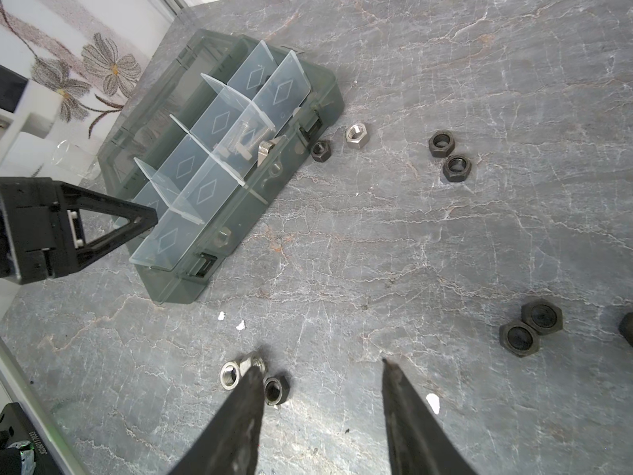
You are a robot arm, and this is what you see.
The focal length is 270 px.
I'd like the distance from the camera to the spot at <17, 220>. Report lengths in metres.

Approximately 0.174 m.

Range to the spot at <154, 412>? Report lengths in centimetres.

Approximately 30.2 cm.

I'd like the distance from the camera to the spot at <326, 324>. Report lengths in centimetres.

Approximately 25.3 cm.

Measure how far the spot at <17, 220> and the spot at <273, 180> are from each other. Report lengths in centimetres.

Approximately 19.8 cm.

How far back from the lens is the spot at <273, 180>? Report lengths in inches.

Approximately 11.9 in.

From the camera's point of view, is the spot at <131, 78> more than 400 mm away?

Yes.

